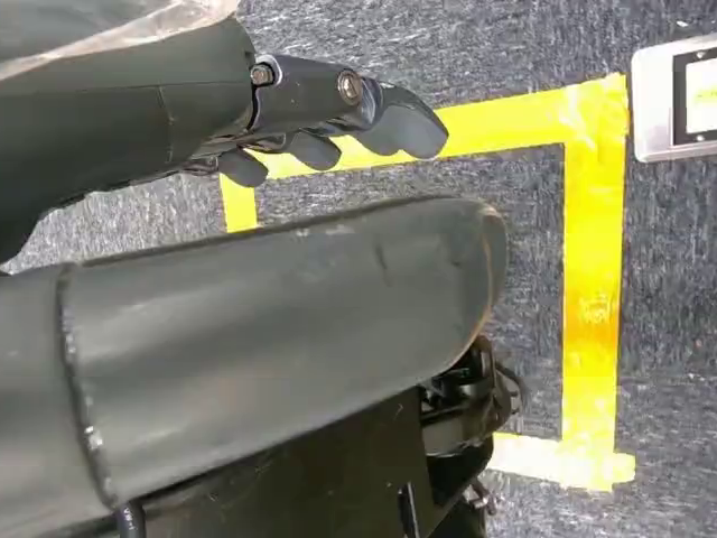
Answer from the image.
Measured from the camera, is the spot at pixel [700, 182] farther than the spot at pixel [478, 381]? Answer yes or no.

yes

Measured from the camera, is the spot at pixel [310, 469] farther than the spot at pixel [594, 250]? Answer yes or no.

no

Is the spot at pixel [681, 81] less than 900 millimetres out from the lens? Answer yes or no.

yes

Give me the range from the camera to the spot at pixel [461, 49]. [millimeters] Digits only.

592

Straight-line distance, the spot at pixel [700, 182] to the spot at pixel [461, 49], in millimeters? Digits only.

305

How far does the spot at pixel [598, 94] lie from the point of view of this shot, in millimeters? Digits only.

557

Calculate the distance from the spot at pixel [478, 381] to the spot at pixel [681, 81]. [millimeters] Digits only.

468

